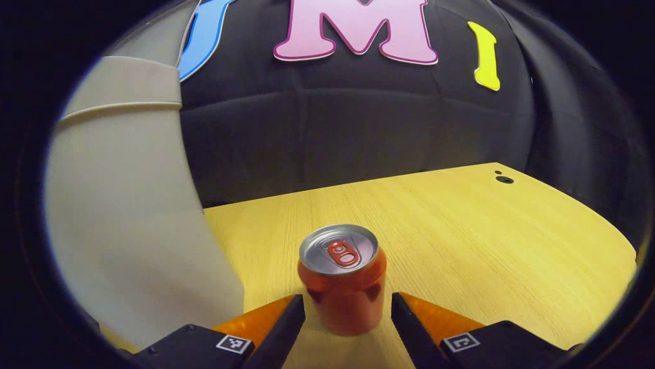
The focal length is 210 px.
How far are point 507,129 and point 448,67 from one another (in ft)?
1.088

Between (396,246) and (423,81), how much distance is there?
0.399 meters

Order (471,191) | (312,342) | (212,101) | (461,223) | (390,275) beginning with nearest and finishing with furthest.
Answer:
(312,342) → (390,275) → (461,223) → (212,101) → (471,191)

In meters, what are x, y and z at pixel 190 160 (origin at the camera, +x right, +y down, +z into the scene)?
(-0.309, -0.070, 0.383)

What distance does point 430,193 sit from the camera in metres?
0.411

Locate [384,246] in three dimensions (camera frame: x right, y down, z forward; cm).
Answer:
(8.2, 10.3, 27.7)

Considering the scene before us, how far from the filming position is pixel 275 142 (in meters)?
0.403

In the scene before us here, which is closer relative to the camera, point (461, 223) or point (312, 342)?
point (312, 342)

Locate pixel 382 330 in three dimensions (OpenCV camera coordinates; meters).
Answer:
(0.051, 0.163, 0.146)

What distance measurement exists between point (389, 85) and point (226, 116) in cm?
33.8

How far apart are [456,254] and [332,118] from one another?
35.7 cm

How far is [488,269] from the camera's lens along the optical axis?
183mm

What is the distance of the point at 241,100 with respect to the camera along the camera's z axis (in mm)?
343

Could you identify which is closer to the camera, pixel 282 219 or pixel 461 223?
pixel 461 223

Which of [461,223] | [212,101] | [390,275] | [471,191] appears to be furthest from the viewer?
[471,191]

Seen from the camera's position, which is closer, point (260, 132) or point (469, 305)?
point (469, 305)

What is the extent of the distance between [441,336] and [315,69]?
44.3cm

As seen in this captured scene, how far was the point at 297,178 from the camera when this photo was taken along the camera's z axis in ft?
1.507

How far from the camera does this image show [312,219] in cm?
37.5

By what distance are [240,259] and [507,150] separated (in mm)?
833

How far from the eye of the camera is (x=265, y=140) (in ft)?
1.304

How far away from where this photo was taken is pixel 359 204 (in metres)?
0.406

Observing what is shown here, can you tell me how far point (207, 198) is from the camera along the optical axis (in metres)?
0.439
